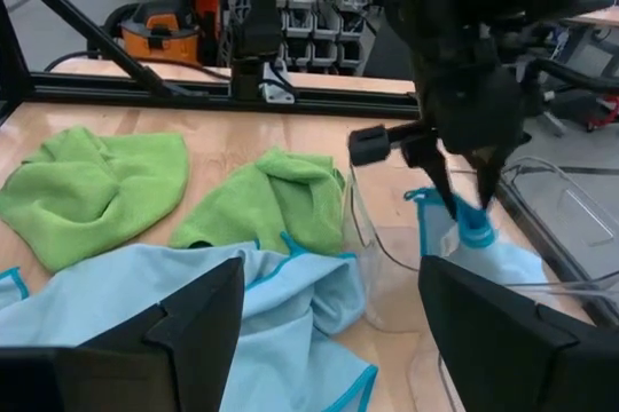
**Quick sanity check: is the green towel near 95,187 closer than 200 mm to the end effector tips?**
No

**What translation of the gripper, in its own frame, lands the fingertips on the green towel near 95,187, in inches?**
Left by 8.8 in, then down by 2.4 in, then forward by 10.9 in

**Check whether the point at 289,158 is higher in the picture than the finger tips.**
Yes

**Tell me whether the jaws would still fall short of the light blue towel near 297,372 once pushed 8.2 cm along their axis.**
Yes

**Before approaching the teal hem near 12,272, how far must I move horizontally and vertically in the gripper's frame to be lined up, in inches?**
Left by 10.8 in, then down by 4.7 in

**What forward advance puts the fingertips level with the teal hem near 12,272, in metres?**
0.201 m

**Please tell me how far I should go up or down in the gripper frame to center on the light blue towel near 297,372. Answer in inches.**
Down by 6.8 in

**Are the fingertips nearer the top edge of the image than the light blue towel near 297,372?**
Yes

